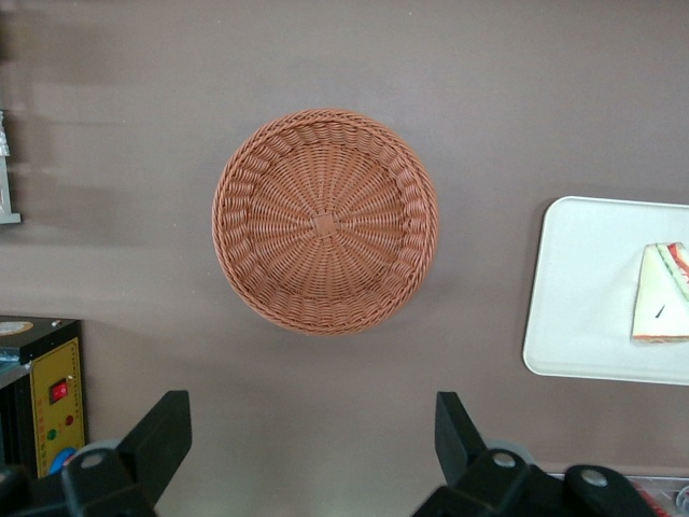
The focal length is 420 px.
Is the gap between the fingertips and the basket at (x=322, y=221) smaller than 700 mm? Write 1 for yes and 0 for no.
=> 1
